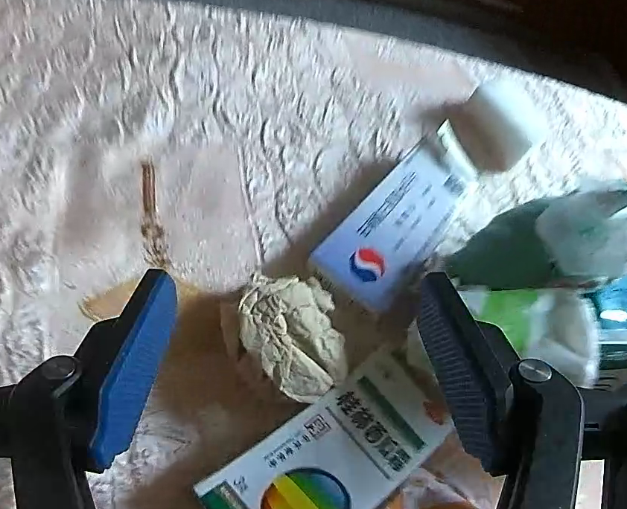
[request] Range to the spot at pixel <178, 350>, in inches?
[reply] Somewhere near 7.7in.
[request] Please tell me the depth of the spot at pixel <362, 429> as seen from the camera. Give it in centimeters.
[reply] Looks like 17.5cm.
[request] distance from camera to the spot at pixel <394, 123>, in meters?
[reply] 0.289m or so.
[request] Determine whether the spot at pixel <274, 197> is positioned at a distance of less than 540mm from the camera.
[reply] Yes.
